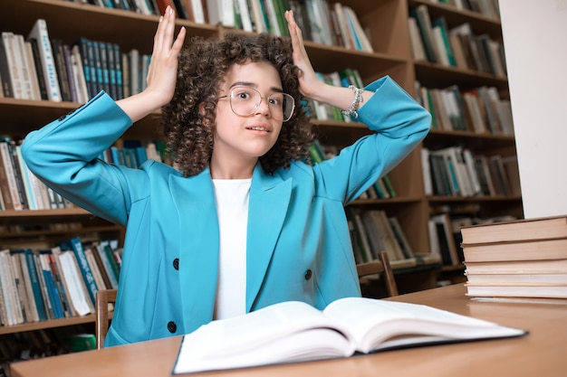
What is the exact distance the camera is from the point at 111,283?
2.14m

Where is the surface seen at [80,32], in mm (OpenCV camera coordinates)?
(-888, -685, 2354)

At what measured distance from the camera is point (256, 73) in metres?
1.49

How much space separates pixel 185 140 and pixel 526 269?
3.25 ft

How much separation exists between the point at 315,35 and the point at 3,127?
1.57 metres

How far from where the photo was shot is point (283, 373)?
1.97 ft

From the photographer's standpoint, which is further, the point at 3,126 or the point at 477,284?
the point at 3,126

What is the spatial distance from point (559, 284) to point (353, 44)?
2.28 m

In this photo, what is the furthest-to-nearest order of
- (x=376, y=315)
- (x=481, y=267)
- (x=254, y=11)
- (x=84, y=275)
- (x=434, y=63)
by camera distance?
1. (x=434, y=63)
2. (x=254, y=11)
3. (x=84, y=275)
4. (x=481, y=267)
5. (x=376, y=315)

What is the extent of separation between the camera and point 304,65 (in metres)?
1.59

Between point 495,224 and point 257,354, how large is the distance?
2.06ft

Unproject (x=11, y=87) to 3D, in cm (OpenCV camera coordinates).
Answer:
(-102, -38, 202)

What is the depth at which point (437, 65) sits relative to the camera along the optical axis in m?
3.32

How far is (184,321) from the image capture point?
47.0 inches

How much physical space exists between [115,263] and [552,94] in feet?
5.52

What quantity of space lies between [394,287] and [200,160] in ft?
2.29

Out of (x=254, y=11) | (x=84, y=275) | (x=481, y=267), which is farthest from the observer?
(x=254, y=11)

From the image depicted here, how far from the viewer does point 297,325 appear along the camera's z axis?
2.06ft

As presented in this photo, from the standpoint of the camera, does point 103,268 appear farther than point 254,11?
No

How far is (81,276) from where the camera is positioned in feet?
6.88

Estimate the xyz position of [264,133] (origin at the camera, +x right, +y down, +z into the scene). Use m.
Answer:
(-0.05, -0.15, 1.41)

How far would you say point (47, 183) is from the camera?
1303 millimetres

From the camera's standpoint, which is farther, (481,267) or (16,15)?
(16,15)
